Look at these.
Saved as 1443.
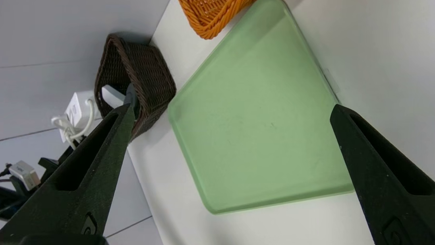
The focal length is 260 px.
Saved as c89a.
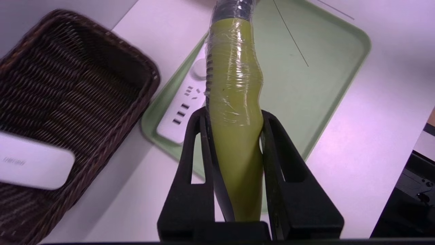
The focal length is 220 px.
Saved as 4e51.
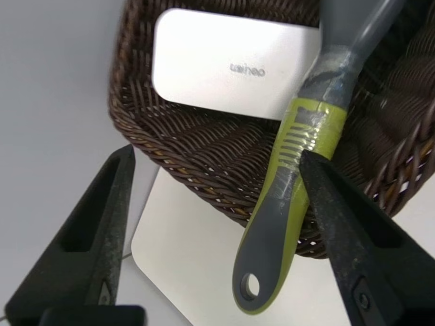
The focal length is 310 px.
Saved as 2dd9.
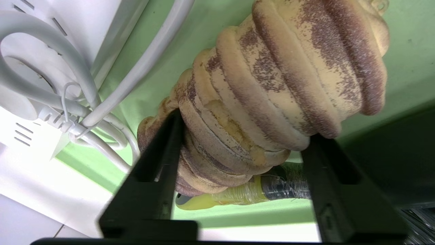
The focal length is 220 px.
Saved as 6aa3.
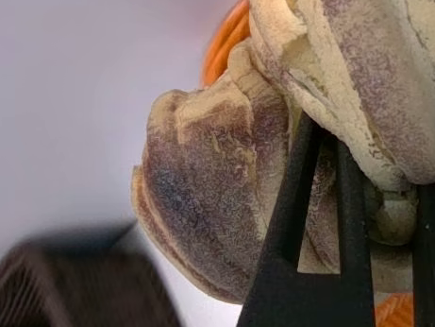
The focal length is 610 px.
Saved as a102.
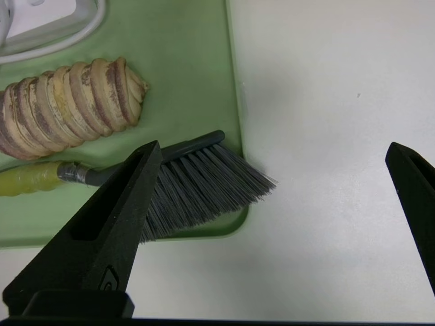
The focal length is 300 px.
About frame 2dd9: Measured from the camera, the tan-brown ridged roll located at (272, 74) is 3.1 inches away.
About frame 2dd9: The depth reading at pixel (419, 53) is 3.6 inches.
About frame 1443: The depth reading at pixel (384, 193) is 2.9 inches.
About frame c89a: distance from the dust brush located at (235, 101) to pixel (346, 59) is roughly 15.5 inches
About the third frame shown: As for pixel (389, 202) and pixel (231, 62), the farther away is pixel (231, 62).
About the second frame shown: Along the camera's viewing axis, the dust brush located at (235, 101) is 3.9 inches out.
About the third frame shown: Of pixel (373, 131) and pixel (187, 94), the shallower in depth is pixel (373, 131).
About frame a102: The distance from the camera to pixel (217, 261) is 11.7 inches.
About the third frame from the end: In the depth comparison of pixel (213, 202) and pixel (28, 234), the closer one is pixel (213, 202).
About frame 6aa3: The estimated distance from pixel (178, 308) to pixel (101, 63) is 10.7 inches.
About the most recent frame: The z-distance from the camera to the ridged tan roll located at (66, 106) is 10.3 inches.
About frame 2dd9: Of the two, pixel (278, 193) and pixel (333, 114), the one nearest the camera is pixel (333, 114).
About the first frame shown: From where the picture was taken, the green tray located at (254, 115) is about 16.0 inches away.
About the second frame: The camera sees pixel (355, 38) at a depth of 16.0 inches.
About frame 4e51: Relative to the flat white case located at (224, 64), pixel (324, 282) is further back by 2.8 inches.
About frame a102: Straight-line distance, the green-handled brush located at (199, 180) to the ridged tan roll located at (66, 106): 5.2 inches.
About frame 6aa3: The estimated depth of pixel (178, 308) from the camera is 20.5 inches.
